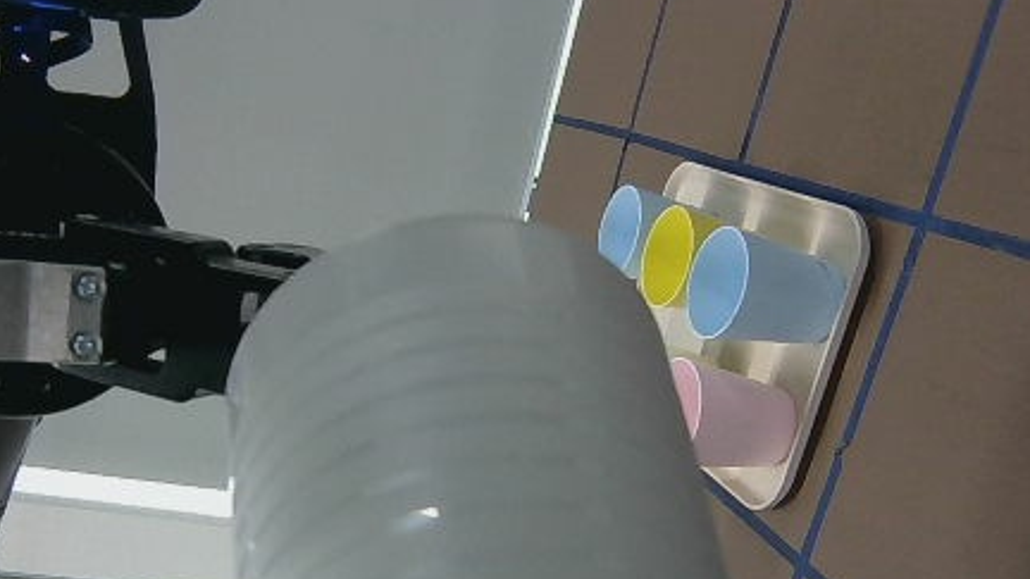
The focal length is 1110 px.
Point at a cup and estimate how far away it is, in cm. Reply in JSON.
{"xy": [759, 291], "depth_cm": 71.5}
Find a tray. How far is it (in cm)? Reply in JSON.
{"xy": [807, 225], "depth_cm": 79.5}
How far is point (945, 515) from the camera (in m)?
0.631
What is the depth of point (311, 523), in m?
0.124
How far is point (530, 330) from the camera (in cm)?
13.0
